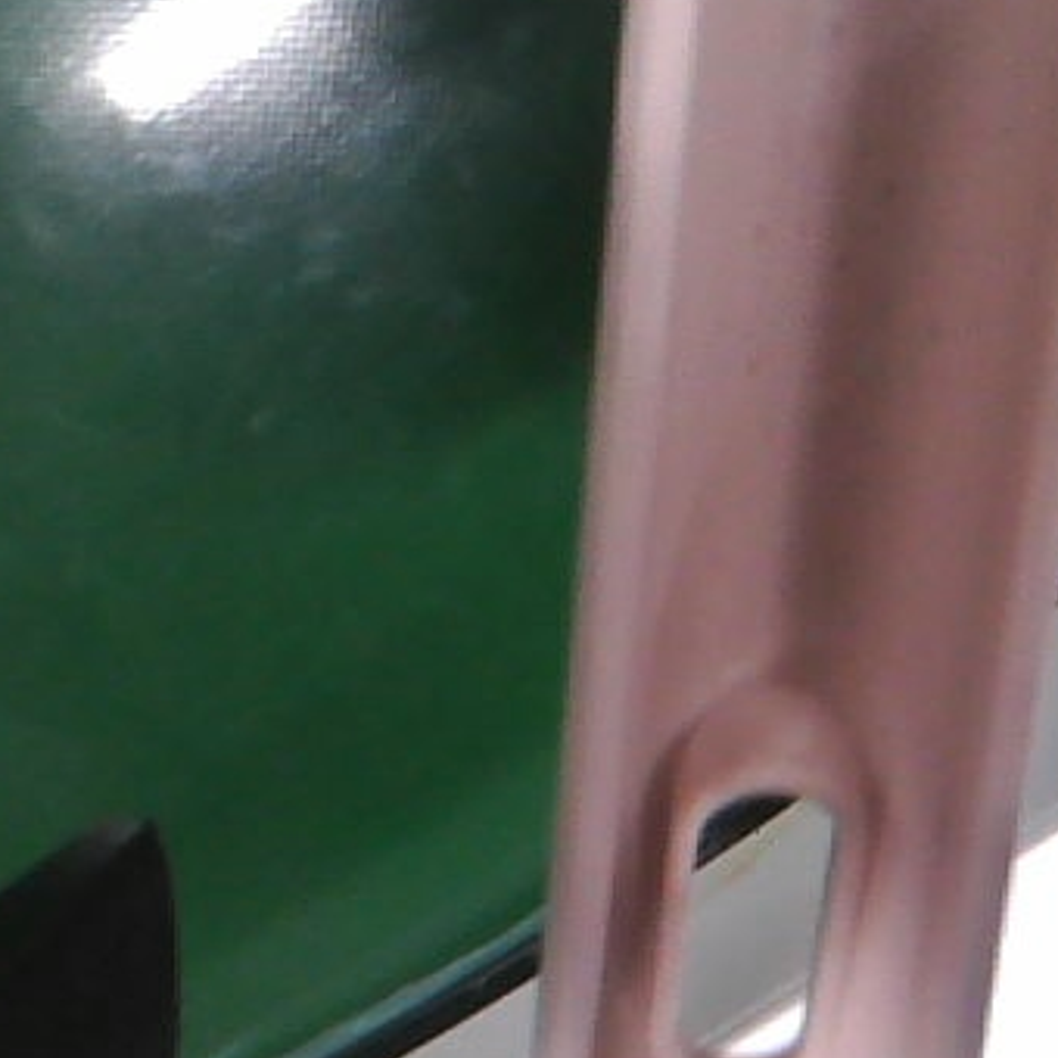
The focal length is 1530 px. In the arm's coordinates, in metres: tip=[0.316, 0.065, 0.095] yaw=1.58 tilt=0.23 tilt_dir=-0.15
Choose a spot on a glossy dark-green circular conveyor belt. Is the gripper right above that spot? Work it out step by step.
Glossy dark-green circular conveyor belt: at (157, 188)
Spot straight below the gripper: (665, 915)
Offset right in the picture ≈ -0.059 m
Offset up in the picture ≈ 0.027 m
Picture right, in the arm's axes = (cos(yaw), sin(yaw)) = (cos(1.58), sin(1.58)) = (-0.009, 1.000)
Picture up, in the arm's axes = (-sin(yaw), cos(yaw)) = (-1.000, -0.009)
Move = offset right × picture right + offset up × picture up = -0.059 × (-0.009, 1.000) + 0.027 × (-1.000, -0.009) = (-0.026, -0.059) m
Goal = tip + move = (0.316, 0.065) + (-0.026, -0.059) = (0.290, 0.006) m
Length of the move = √((-0.026)² + (-0.059)²) = 0.064 m
Lined up (within 0.02 m)? 0.064 ≥ 0.02, so no
